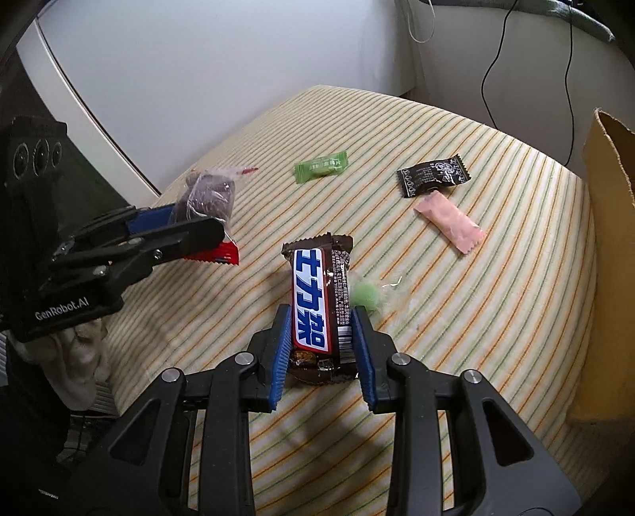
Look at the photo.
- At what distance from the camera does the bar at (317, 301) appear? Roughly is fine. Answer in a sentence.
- The depth is 5 in.
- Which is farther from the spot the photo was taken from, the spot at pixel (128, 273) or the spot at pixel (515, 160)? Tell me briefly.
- Probably the spot at pixel (515, 160).
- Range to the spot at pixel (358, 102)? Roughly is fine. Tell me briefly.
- Depth: 10 in.
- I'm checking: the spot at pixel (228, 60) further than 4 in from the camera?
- Yes.
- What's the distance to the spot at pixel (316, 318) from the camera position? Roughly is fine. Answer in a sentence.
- The camera is 5 in from the spot at pixel (316, 318).
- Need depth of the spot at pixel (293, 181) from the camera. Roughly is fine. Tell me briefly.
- Close to 8 in.
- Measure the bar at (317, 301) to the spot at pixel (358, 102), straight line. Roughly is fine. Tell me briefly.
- Approximately 10 in.
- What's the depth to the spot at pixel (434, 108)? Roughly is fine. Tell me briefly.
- Roughly 8 in.
